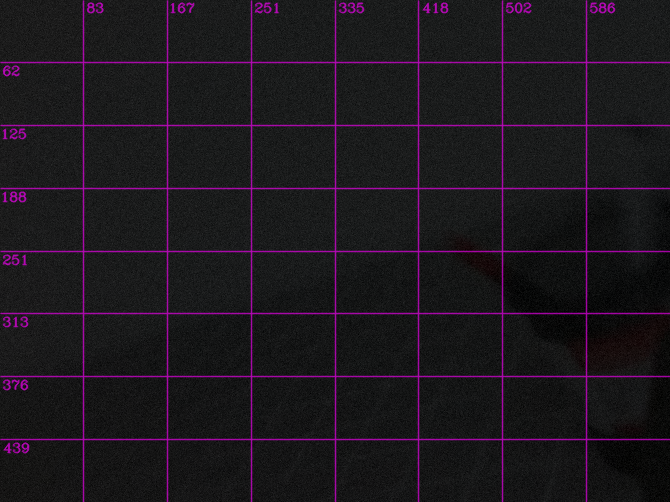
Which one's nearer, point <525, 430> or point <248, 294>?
Point <525, 430>
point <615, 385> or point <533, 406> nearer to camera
Point <615, 385>
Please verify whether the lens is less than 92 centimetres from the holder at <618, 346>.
Yes
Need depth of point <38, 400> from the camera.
112.1 centimetres
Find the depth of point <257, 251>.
101.6 centimetres
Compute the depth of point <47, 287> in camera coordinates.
112.9 centimetres
